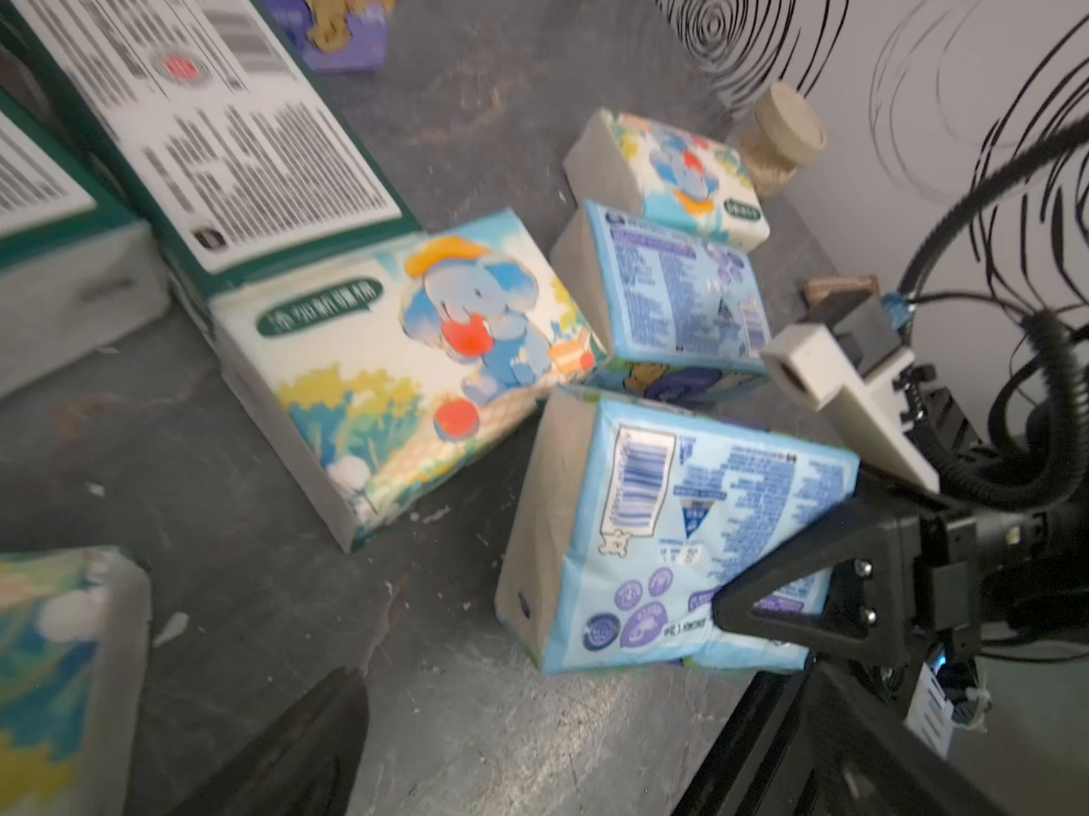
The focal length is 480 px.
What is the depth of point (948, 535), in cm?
18.6
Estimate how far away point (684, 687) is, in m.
0.258
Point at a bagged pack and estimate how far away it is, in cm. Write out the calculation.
Pixel: (661, 495)
Endpoints: (644, 662), (705, 418)
Span in the image = √((705 − 644)² + (662 − 418)²) = 252 px
Actual span ≈ 9.4 cm
Depth = focal length × actual span ÷ span in the image = 480 × 9.4 ÷ 252 = 17.9 cm
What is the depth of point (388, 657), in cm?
19.6
